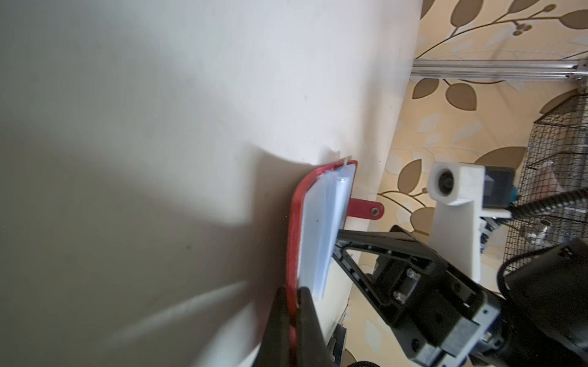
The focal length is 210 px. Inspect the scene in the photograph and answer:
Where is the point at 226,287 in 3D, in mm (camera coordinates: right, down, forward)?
(-26, 38, 81)

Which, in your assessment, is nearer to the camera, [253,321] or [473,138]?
[253,321]

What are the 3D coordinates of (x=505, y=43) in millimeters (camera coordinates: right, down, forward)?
(542, -334, 523)

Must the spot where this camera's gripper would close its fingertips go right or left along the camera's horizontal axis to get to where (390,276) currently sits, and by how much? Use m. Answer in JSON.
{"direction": "right", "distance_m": 0.088}

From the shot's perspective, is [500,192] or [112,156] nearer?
[112,156]

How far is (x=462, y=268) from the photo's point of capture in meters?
0.16

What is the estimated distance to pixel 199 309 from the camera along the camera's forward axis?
0.07 m

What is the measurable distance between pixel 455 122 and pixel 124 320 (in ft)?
2.63

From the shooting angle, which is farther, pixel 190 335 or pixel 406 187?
pixel 406 187

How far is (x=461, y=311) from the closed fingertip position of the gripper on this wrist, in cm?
13.4

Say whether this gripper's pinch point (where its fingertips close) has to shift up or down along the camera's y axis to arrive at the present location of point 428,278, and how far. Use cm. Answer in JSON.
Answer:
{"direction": "down", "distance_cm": 2.1}

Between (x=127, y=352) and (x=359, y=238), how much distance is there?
17.4cm

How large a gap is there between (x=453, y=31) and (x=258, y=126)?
2.385ft

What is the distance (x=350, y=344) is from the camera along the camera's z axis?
2.033 feet

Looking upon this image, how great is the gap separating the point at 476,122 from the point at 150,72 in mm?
803

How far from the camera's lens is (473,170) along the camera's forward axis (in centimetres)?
15.1

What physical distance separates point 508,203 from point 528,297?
0.265 feet

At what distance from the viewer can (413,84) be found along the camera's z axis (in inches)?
26.91

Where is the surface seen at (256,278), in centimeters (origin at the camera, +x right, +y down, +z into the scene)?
(-1.8, 4.3, 10.0)

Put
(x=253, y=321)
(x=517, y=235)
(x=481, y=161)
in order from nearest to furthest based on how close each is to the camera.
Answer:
(x=253, y=321) < (x=517, y=235) < (x=481, y=161)

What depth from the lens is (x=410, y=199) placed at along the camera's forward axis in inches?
24.83

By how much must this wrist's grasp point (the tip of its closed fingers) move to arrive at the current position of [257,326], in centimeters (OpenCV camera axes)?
(-2.0, 2.4, 1.8)

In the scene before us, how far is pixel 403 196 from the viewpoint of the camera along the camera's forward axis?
25.15 inches

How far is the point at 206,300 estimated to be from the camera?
0.07 meters

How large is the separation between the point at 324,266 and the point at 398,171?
0.60 metres

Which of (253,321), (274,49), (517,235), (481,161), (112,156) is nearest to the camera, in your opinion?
(112,156)

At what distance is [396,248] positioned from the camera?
0.17 m
